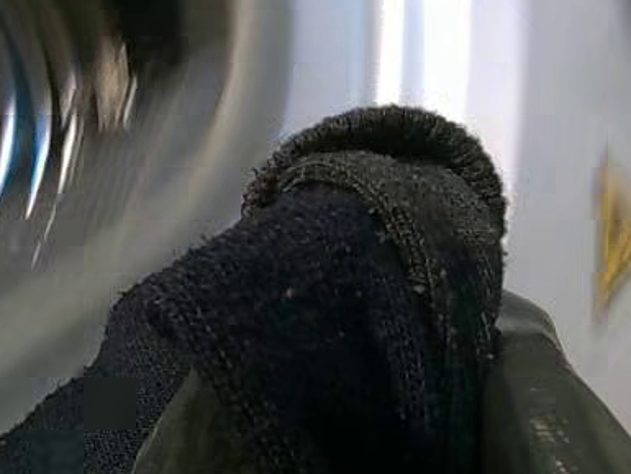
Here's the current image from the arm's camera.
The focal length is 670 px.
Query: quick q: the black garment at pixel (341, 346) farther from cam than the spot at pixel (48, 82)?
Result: No
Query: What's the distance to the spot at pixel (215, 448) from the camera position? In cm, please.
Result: Measured from the camera, the spot at pixel (215, 448) is 6 cm away.
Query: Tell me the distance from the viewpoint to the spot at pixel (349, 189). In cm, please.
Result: From the viewpoint of this photo, the spot at pixel (349, 189) is 7 cm away.
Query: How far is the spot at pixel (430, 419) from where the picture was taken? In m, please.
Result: Seen from the camera, the spot at pixel (430, 419) lies at a depth of 0.06 m.
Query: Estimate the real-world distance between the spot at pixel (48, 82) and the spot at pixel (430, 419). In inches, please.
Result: Going straight from the spot at pixel (48, 82) to the spot at pixel (430, 419) covers 24 in.
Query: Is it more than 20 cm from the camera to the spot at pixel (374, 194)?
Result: No
